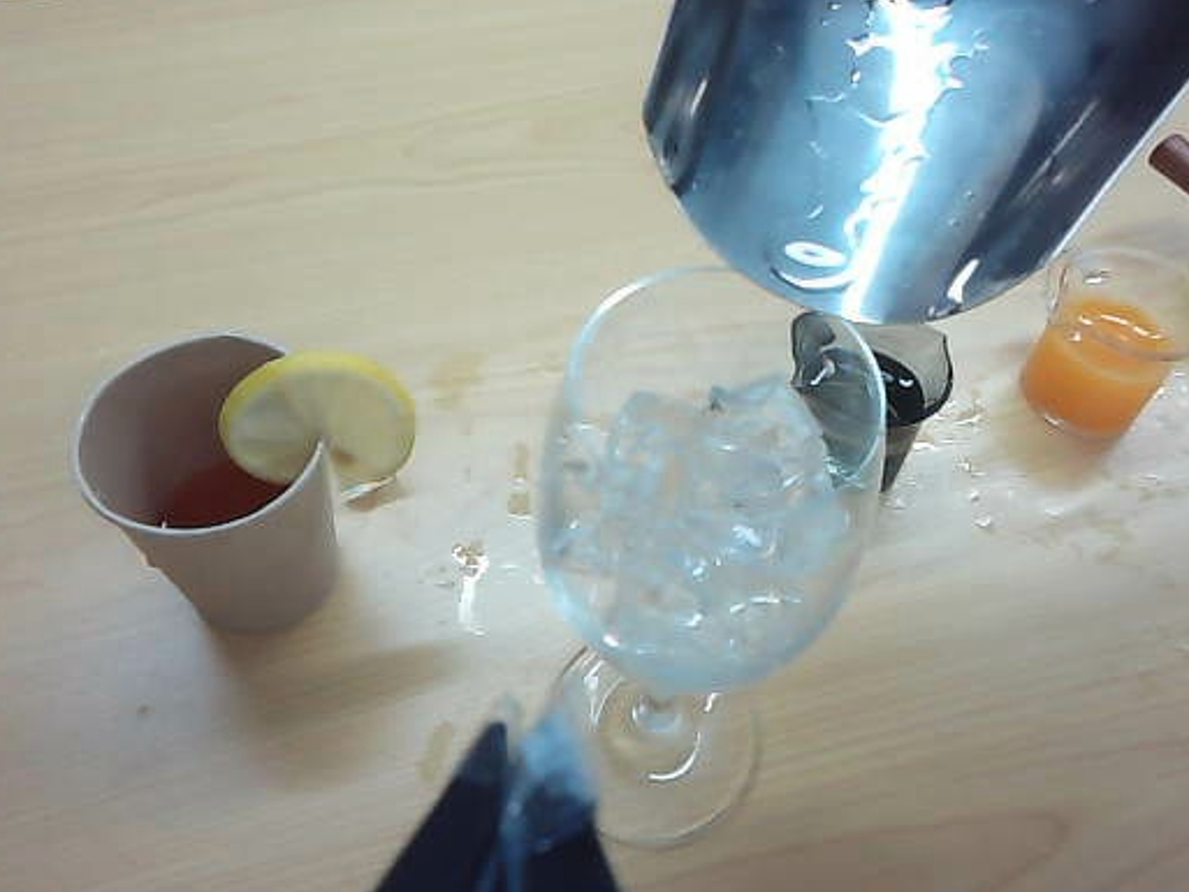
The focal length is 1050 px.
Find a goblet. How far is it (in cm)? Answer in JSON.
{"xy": [705, 508], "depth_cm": 23.2}
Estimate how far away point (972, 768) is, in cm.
36.4
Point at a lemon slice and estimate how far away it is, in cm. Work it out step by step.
Position in the image: (325, 420)
Edge pixels: (221, 409), (415, 427)
Size in the image = √((415 - 221)² + (427 - 409)²) = 195 px
Real size ≈ 5.8 cm
Depth = focal length × real size / size in the image = 1050 × 5.8 / 195 = 31.2 cm
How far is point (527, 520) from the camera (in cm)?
41.7
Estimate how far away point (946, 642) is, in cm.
39.2
